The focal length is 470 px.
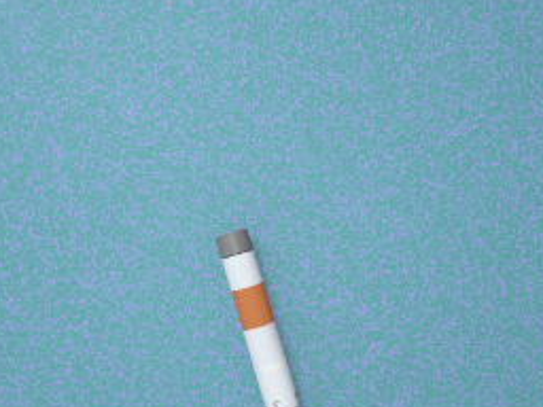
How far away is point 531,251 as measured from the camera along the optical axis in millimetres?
236

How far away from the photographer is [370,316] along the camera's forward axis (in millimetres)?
230

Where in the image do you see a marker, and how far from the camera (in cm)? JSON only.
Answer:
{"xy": [259, 327], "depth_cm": 21.2}

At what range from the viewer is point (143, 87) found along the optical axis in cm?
24.0

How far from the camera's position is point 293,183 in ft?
0.78

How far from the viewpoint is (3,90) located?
238 mm

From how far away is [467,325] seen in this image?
0.758ft
